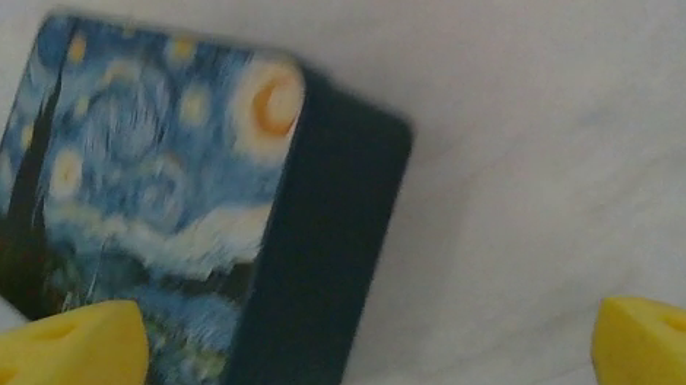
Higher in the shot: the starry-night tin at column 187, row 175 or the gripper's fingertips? The starry-night tin at column 187, row 175
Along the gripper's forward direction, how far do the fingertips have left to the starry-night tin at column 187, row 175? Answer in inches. Around 3.9 inches
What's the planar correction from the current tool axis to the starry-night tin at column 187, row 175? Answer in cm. 6.1 centimetres to the left / 3.5 centimetres down
